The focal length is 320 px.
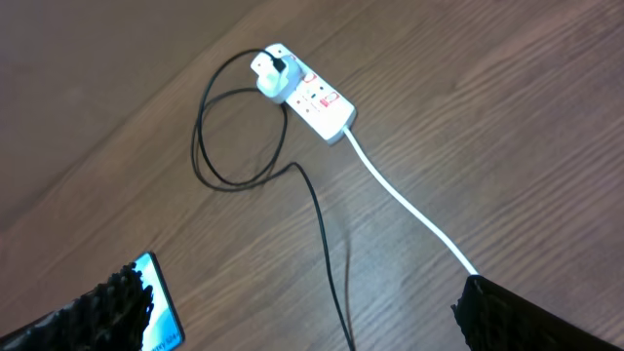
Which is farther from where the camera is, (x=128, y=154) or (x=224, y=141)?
(x=128, y=154)

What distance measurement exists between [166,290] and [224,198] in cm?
17.2

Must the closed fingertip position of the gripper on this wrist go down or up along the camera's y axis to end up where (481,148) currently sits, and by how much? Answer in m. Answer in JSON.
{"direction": "up", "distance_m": 0.068}

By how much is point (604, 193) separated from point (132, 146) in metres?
0.733

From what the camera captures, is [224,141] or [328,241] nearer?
[328,241]

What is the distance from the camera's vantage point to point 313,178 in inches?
18.72

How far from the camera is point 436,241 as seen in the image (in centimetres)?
40.1

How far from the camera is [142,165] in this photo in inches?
23.32

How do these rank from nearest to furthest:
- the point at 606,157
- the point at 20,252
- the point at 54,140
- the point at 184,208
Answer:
1. the point at 606,157
2. the point at 184,208
3. the point at 54,140
4. the point at 20,252

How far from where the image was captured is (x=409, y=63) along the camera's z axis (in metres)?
0.474

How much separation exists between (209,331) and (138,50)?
479 millimetres

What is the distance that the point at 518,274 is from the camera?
36.4cm

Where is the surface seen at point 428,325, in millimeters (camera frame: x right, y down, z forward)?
(144, 183, 380)

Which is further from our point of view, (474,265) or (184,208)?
(184,208)

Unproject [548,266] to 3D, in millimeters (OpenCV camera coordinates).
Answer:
(273, 106, 357)

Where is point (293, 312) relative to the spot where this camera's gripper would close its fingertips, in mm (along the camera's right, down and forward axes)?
(-21, 156, 340)

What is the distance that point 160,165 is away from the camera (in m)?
0.578

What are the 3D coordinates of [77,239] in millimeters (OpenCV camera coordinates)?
(-442, 124, 597)

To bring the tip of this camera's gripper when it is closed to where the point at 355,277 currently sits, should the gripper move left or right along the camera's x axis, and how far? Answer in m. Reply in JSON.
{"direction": "right", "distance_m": 0.062}

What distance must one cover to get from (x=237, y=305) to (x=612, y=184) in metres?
0.498

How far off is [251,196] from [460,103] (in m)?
0.336

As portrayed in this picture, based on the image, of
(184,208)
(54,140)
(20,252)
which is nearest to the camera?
(184,208)

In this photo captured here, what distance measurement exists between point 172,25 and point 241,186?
1.012 ft

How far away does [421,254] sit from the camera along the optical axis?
0.402 metres

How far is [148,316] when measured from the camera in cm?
9.5

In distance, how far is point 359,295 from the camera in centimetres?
41.3

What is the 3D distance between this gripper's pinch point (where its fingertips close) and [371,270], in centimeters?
34.5
